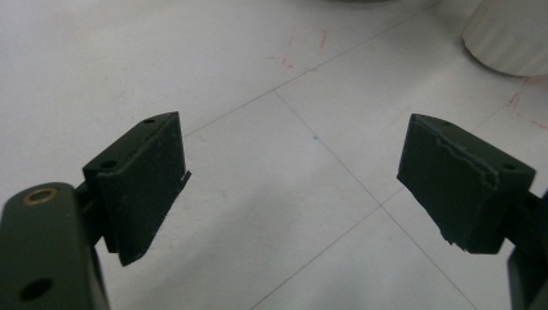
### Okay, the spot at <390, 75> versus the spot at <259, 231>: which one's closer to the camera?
The spot at <259, 231> is nearer the lens.

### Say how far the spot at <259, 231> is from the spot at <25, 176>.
Just about 4.9 inches.

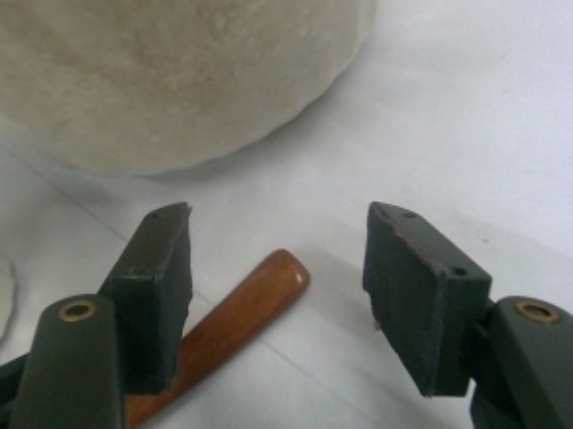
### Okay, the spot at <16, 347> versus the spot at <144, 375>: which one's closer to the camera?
The spot at <144, 375> is nearer the lens.

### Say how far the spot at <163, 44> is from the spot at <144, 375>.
Just about 2.7 inches.

